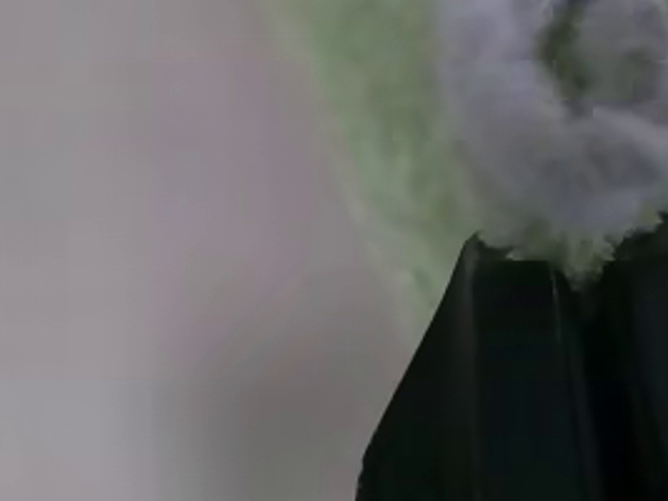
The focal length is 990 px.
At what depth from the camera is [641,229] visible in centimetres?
7.2

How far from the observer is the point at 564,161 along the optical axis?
0.249 ft

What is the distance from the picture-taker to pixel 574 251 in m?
0.07

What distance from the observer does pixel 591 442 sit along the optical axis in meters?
0.06

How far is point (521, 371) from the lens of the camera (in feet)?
0.22

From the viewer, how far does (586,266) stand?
0.07 meters

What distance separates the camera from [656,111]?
3.18 inches

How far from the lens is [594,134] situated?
7.6 cm
